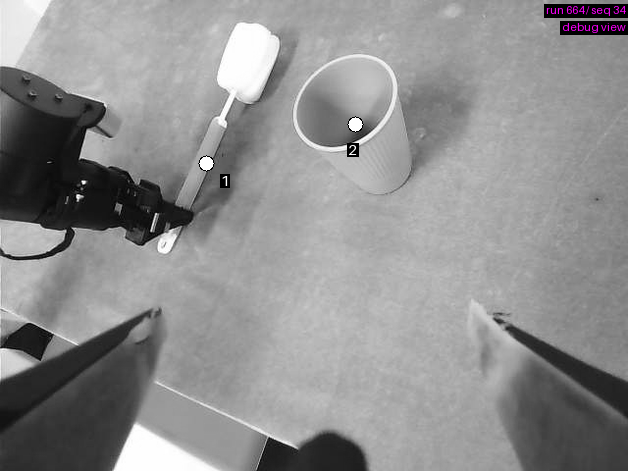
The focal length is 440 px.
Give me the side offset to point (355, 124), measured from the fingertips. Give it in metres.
right: 0.032
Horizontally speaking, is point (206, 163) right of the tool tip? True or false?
false
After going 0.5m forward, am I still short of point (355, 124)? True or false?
false
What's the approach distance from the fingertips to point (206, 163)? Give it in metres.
0.382
